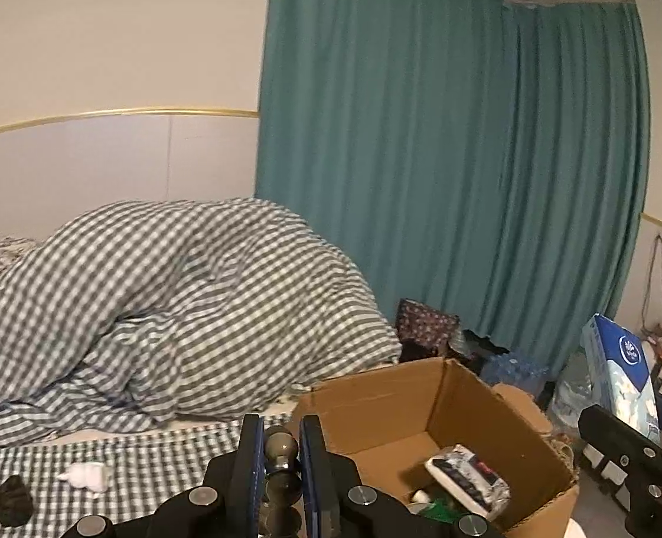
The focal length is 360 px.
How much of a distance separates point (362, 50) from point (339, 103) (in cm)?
30.7

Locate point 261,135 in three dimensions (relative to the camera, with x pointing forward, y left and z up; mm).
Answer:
(1390, 260, 548)

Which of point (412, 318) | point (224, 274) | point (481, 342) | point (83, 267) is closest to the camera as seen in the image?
point (83, 267)

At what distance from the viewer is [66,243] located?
16.38 inches

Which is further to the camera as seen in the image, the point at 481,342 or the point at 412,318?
the point at 481,342

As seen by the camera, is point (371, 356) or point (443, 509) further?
point (371, 356)

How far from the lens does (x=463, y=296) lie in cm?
229.8

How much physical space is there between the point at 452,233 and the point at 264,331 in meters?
1.78

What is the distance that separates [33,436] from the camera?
39.2 centimetres

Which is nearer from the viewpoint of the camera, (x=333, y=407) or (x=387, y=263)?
(x=333, y=407)

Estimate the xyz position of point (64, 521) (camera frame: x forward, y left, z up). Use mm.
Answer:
(286, 338, -313)

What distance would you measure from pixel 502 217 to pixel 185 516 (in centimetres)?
246.1

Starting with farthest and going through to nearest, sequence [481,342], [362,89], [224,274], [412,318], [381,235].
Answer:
[481,342] → [412,318] → [381,235] → [362,89] → [224,274]

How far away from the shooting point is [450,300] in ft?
7.44

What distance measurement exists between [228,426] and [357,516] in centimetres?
52.1

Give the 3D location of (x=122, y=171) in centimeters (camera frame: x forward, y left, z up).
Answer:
(111.5, 71.7, 37.9)

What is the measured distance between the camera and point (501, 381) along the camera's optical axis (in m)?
1.62

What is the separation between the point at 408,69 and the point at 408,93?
0.437ft

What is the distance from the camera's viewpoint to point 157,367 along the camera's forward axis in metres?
0.46

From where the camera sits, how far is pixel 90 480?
0.34 metres

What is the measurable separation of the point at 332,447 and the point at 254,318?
0.749 feet

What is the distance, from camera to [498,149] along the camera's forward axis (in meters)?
2.04

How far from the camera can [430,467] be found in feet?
1.34
